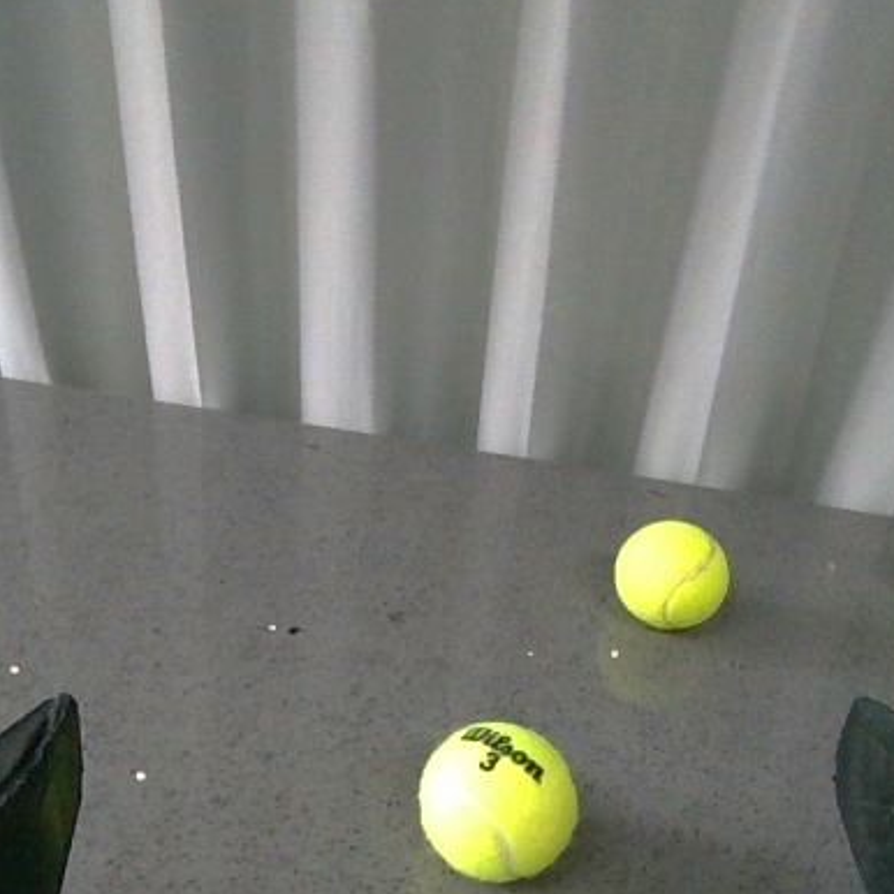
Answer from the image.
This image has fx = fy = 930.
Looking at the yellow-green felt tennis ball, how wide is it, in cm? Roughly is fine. about 7 centimeters
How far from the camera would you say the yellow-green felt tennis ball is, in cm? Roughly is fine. about 38 centimeters
